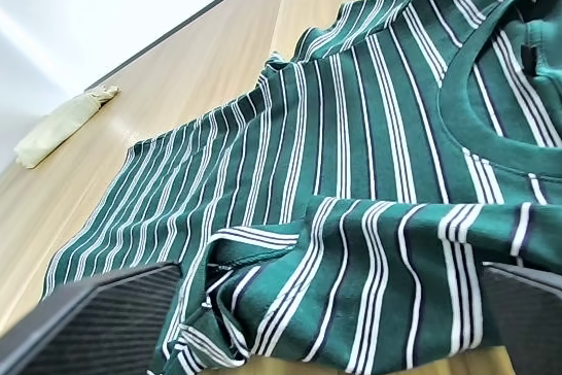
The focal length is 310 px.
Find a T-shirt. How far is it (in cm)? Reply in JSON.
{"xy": [435, 135], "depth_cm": 17.6}
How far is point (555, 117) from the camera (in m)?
0.146
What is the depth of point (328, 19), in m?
0.362
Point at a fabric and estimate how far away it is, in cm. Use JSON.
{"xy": [74, 112], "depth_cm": 60.0}
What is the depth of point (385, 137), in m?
0.194
